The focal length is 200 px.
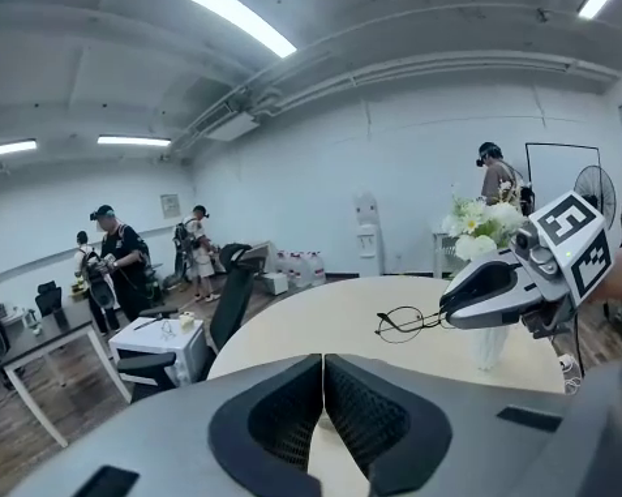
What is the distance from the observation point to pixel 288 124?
115.94 inches

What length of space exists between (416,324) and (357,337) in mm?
191

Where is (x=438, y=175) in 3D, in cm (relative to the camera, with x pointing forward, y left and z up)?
(218.4, -162.4, 95.7)

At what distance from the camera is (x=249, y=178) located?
11.416ft

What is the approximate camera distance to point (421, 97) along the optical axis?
2.039m

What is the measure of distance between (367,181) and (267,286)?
2.081 m

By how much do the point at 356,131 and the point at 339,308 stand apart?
2660 millimetres

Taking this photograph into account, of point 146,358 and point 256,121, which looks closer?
point 146,358

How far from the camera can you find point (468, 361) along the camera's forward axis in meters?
0.346

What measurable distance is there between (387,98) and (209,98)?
9.042ft

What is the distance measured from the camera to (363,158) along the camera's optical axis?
8.414ft

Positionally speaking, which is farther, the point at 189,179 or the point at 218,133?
the point at 189,179

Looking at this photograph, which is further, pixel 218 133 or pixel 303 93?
pixel 218 133

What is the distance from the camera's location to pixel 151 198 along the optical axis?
135.41 inches

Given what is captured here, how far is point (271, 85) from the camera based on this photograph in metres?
2.331

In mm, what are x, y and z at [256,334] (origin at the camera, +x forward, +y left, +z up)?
(636, 192, -298)

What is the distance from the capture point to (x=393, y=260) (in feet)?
8.724

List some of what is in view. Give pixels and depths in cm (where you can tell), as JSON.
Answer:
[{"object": "flowers", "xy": [479, 223], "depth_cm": 24.5}, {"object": "glasses", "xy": [403, 321]}]
